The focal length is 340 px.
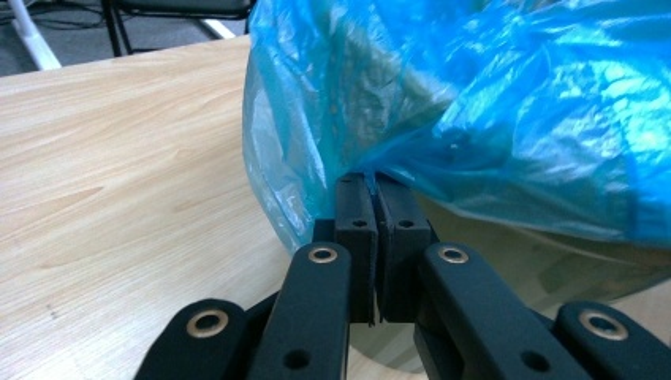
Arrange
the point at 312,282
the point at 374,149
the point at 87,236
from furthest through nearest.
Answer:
the point at 87,236 → the point at 374,149 → the point at 312,282

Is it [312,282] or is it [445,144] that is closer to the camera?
[312,282]

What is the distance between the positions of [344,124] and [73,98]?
35.8 cm

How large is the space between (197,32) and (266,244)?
172.5 cm

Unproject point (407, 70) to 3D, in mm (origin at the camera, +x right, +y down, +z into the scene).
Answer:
(23, -39, 111)

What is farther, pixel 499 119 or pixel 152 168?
pixel 152 168

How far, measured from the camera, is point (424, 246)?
0.078 m

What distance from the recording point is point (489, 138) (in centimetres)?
10.3

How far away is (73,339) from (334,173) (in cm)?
20.7

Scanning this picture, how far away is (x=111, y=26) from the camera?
95.4 cm

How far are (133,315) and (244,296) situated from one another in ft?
0.230

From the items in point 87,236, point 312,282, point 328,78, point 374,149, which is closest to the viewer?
point 312,282

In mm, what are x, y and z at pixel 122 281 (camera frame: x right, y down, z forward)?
(-146, 62, 235)

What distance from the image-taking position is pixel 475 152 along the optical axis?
0.347 ft

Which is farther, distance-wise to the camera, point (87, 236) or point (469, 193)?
point (87, 236)

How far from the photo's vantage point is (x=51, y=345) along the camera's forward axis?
201 millimetres

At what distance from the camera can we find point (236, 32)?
169.2 centimetres

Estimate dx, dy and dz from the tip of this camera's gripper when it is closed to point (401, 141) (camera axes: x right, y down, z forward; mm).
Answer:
(12, -18, 1)

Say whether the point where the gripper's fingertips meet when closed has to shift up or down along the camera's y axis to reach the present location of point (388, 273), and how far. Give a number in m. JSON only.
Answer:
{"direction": "down", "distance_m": 0.017}

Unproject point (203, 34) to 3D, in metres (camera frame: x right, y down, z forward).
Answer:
(-0.643, -0.761, 1.661)

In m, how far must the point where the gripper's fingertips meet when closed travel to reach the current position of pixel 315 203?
0.020

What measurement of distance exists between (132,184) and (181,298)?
11.8 cm

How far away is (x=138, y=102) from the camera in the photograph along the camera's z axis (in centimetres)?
36.3

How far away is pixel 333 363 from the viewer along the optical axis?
47 millimetres

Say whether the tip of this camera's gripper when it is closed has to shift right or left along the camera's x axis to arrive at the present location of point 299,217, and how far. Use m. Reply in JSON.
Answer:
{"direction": "left", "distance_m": 0.024}

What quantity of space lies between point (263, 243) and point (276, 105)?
0.560 feet

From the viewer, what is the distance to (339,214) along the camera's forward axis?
0.084m
